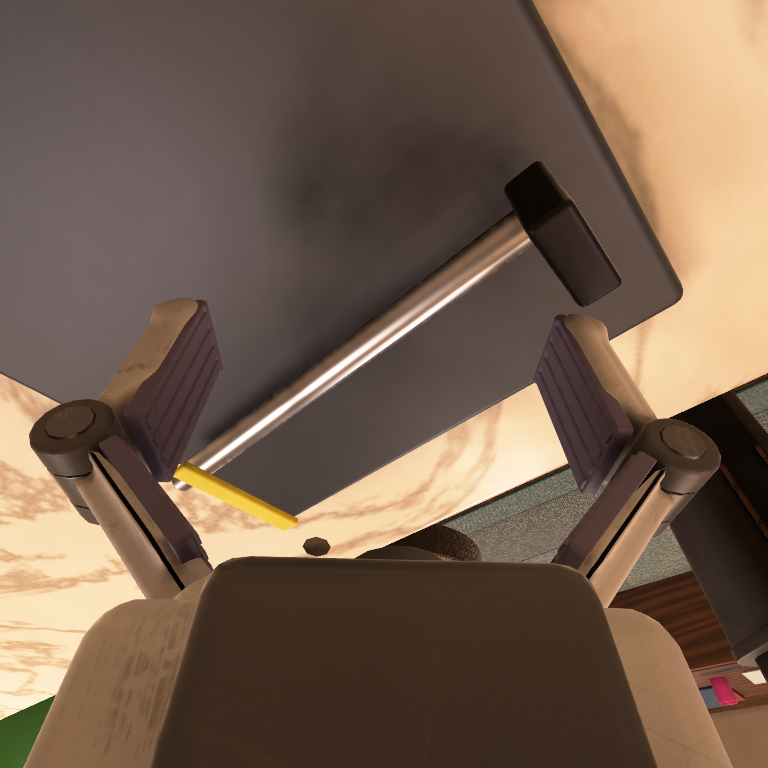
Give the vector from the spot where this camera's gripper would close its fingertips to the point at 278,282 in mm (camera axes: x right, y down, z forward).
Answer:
(-38, -25, 34)

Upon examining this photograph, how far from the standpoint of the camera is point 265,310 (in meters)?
0.18

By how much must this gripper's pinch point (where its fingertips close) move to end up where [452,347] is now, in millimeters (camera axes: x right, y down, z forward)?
(29, -2, 55)

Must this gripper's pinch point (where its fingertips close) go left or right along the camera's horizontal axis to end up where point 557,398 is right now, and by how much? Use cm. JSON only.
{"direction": "right", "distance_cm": 4.8}

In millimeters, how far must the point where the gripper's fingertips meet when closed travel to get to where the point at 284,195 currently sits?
58

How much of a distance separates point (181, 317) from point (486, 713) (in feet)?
0.37

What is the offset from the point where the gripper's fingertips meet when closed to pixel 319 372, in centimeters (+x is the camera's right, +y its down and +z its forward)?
(-2.3, 0.9, 3.4)

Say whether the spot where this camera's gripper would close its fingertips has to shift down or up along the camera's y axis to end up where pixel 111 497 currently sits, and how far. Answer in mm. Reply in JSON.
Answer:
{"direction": "down", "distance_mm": 34}

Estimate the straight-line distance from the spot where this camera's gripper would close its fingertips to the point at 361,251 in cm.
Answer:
4.3

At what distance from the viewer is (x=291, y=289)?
0.17m

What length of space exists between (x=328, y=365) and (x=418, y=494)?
151 millimetres

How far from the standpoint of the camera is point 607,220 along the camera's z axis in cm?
15.4

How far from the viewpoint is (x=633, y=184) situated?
0.16 metres

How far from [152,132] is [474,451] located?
20.8 cm

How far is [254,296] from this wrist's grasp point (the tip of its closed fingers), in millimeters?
64

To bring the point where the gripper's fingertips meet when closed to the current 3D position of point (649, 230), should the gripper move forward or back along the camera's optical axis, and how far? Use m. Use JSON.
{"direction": "forward", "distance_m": 0.023}

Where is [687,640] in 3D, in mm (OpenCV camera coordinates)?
(1507, 1274, 2274)

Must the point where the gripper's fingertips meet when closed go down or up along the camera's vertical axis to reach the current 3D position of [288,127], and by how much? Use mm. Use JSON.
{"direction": "up", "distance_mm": 62}

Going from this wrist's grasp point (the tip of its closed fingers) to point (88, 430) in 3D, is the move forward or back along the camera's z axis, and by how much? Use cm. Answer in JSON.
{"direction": "back", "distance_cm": 4.8}

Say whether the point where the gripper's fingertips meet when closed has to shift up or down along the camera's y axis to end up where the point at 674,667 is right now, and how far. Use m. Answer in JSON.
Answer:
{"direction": "down", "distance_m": 0.045}
